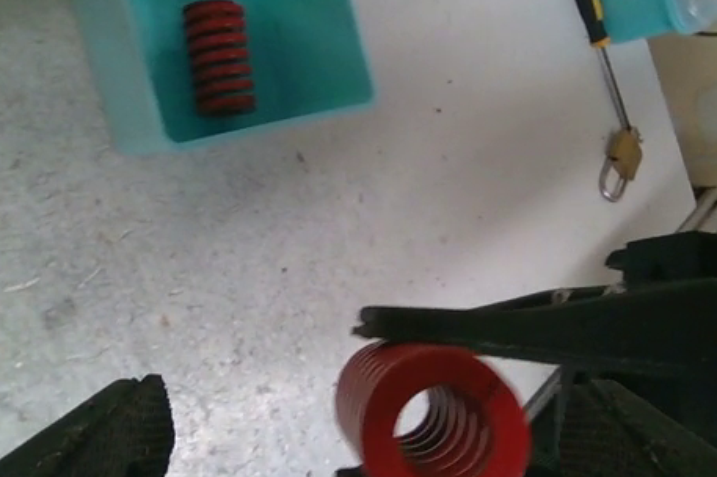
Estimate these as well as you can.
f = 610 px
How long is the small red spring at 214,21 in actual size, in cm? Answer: 5.4 cm
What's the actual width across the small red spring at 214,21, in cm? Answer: 2.7 cm
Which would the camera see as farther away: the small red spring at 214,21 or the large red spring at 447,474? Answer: the small red spring
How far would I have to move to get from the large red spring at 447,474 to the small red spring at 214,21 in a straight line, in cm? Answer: 23.6 cm
